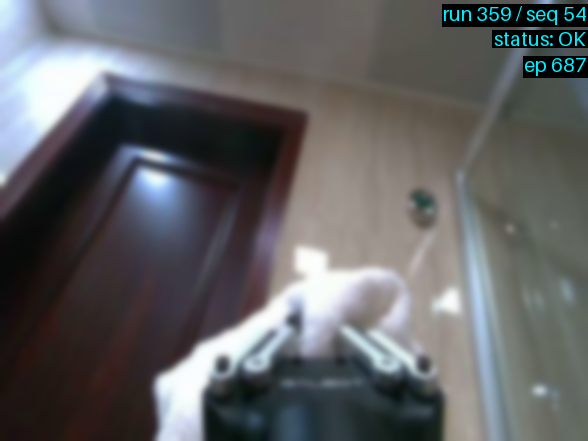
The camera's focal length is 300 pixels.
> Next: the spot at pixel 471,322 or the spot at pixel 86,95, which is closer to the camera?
the spot at pixel 471,322
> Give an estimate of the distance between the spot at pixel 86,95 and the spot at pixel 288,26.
78.5 cm
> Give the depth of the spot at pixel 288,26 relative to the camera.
115.5 cm
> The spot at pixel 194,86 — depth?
120.5 cm
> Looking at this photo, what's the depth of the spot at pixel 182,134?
116.2 cm
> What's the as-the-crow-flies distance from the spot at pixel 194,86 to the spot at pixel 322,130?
53.9 cm
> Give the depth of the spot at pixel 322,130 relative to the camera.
109.0 cm
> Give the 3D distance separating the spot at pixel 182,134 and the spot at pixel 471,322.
107.3 cm
